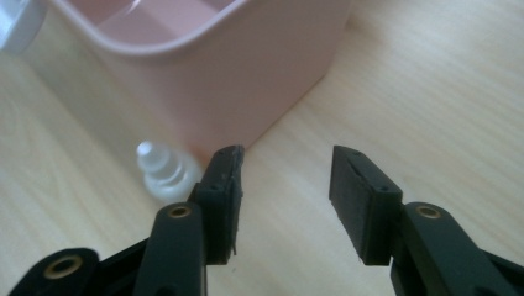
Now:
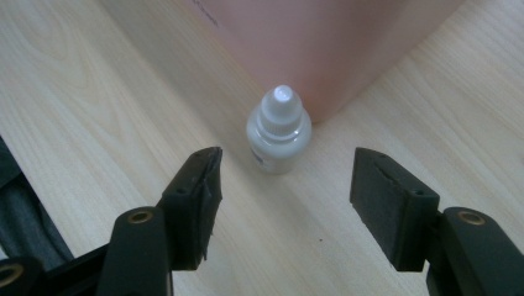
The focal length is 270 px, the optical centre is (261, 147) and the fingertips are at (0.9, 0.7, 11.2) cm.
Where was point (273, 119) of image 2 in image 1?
[149, 167]
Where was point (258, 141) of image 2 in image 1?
[152, 187]
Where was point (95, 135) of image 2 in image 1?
[35, 196]
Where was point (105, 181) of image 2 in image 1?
[41, 238]
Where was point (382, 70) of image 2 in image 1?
[277, 116]
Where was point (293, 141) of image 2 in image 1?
[179, 182]
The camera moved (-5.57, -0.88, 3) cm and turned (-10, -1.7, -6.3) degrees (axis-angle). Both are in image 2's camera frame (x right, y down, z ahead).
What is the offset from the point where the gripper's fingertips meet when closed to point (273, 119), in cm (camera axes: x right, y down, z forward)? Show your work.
Same point in image 1: (149, 167)
Lens distortion: small
Corrected for the turn = (149, 167) rotated by (10, 1.7, 6.3) degrees = (159, 108)
Shift in x = 159 − 273 = -114 px
Pixels from centre = 159 − 261 = -102 px
Depth = (focal length × move right − pixels from centre × move ahead) ÷ shift = (270 × (-5.57) − (-102) × 3) ÷ (-114) = (-1503.9 − (-306)) ÷ (-114) = -1197.9 ÷ (-114) = 10.5 cm
Right of the camera = (x − centre x) × depth ÷ focal length = (273 − 261) × 10.5 ÷ 270 = 0.5 cm
Down from the camera = (y − centre y) × depth ÷ focal length = (119 − 147) × 10.5 ÷ 270 = -1.1 cm
Offset = (right, down, depth) − fingertips = (0.5, -1.1, 10.5) − (0.9, 0.7, 11.2) = (-0.4, -1.8, -0.7) cm
Between the fingers? no
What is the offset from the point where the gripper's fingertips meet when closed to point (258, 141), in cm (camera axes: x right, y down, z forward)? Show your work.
Same point in image 1: (152, 187)
Lens distortion: small
Corrected for the turn = (152, 187) rotated by (10, 1.7, 6.3) degrees = (161, 128)
Shift in x = 161 − 258 = -97 px
Pixels from centre = 161 − 261 = -100 px
Depth = (focal length × move right − pixels from centre × move ahead) ÷ shift = (270 × (-5.57) − (-100) × 3) ÷ (-97) = (-1503.9 − (-300)) ÷ (-97) = -1203.9 ÷ (-97) = 12.4 cm
Right of the camera = (x − centre x) × depth ÷ focal length = (258 − 261) × 12.4 ÷ 270 = -0.1 cm
Down from the camera = (y − centre y) × depth ÷ focal length = (141 − 147) × 12.4 ÷ 270 = -0.3 cm
Offset = (right, down, depth) − fingertips = (-0.1, -0.3, 12.4) − (0.9, 0.7, 11.2) = (-1.0, -1.0, 1.2) cm
Between the fingers? maybe
